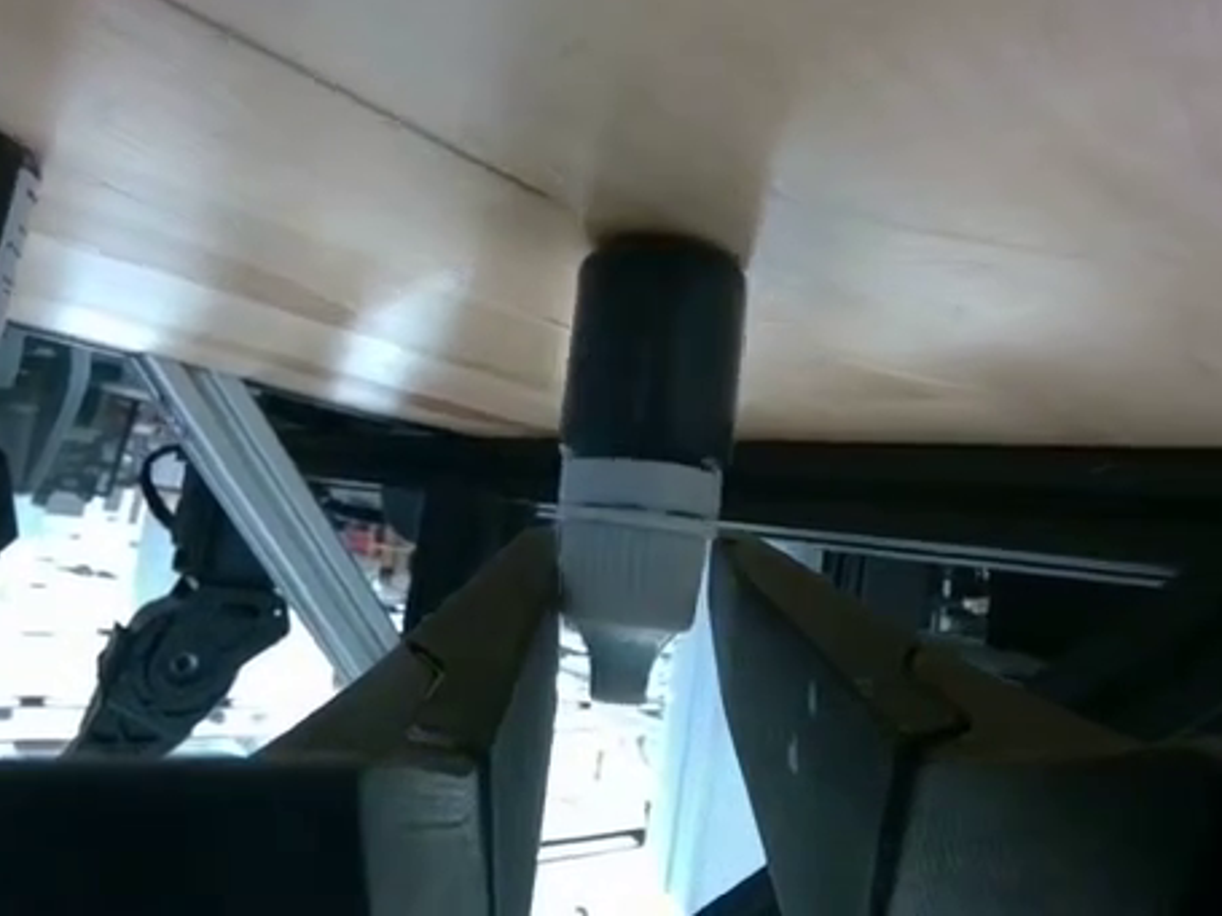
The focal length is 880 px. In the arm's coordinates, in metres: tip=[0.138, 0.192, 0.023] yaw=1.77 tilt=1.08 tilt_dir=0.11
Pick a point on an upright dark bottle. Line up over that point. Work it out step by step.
Upright dark bottle: at (651, 353)
Spot straight below the gripper: (694, 304)
Gap right in the picture ≈ -0.006 m
Gap up in the picture ≈ 0.016 m (measured in the arm's xy plane; from this camera angle, the point appears below the landing spot)
Picture right, in the arm's axes = (cos(yaw), sin(yaw)) = (cos(1.77), sin(1.77)) = (-0.198, 0.980)
Picture up, in the arm's axes = (-sin(yaw), cos(yaw)) = (-0.980, -0.198)
Move = gap right * picture right + gap up * picture up = -0.006 * (-0.198, 0.980) + 0.016 * (-0.980, -0.198) = (-0.014, -0.009) m
Target = tip + move = (0.138, 0.192) + (-0.014, -0.009) = (0.124, 0.183) m
Length of the move = sqrt((-0.014)^2 + (-0.009)^2) = 0.017 m
Already lined up (within 0.02 m)? 0.017 < 0.02, so yes
